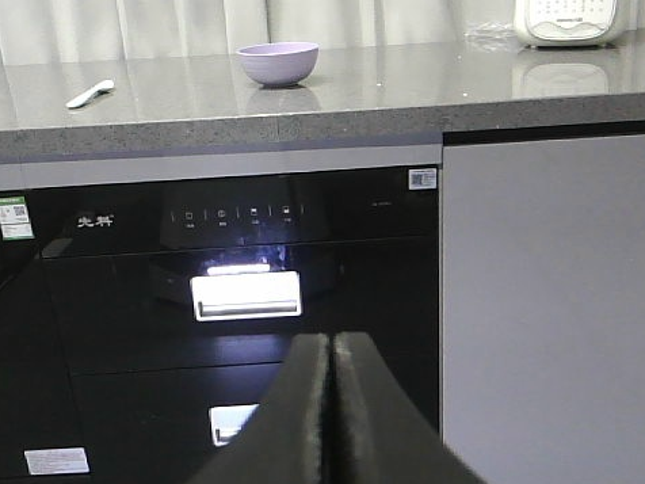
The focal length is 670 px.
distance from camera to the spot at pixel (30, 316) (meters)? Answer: 1.054m
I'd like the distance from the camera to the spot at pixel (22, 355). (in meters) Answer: 1.083m
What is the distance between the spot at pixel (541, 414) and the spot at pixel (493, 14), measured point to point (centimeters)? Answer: 85.9cm
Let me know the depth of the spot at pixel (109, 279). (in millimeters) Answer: 1029mm
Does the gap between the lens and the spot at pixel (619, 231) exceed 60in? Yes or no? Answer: no
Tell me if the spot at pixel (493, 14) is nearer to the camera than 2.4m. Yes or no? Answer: yes
